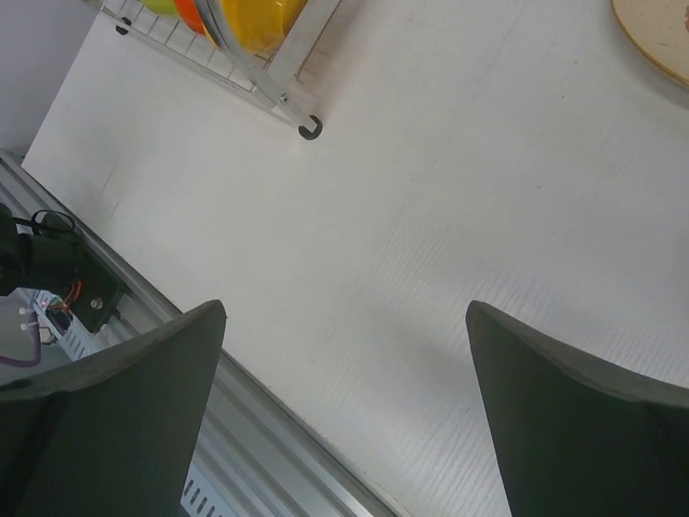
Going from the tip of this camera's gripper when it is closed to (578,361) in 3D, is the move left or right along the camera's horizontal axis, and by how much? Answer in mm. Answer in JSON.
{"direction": "right", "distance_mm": 52}

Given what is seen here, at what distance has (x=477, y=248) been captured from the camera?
324 millimetres

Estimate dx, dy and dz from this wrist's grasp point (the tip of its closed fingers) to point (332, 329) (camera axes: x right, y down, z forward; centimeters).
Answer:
(-1.0, 3.9, 21.5)

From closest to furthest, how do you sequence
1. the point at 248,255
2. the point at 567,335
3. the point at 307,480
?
the point at 567,335, the point at 307,480, the point at 248,255

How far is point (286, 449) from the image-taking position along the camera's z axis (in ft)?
1.183

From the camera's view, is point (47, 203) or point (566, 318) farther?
point (47, 203)

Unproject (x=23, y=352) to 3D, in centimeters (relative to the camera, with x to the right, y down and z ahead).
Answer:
(-42.1, 11.5, 54.2)

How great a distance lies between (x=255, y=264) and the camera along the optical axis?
414mm

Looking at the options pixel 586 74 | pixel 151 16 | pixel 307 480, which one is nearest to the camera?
pixel 586 74

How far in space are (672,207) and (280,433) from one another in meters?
0.342

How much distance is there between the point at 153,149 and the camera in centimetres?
51.5

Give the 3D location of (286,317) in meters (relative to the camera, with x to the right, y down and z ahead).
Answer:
(-0.054, 0.049, 0.387)

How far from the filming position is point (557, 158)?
31.1 centimetres

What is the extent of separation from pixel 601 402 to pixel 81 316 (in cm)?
55.1

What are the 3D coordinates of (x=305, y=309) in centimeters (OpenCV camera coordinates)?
(-3.6, 4.1, 38.0)

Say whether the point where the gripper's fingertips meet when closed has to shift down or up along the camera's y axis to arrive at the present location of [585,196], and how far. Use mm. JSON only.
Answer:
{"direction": "up", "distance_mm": 66}

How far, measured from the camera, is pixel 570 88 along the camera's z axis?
31.6 cm

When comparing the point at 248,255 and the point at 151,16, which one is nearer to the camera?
the point at 248,255

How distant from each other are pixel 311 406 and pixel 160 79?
0.451m

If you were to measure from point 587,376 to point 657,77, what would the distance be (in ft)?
1.029

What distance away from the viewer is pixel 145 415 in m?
0.094

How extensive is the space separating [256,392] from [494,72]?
1.134 ft

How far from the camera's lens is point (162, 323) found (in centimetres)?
45.4

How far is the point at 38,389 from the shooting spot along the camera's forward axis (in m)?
0.070

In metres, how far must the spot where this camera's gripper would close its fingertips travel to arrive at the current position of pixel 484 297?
0.196

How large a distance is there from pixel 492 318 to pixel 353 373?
239mm

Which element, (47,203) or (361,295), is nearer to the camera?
(361,295)
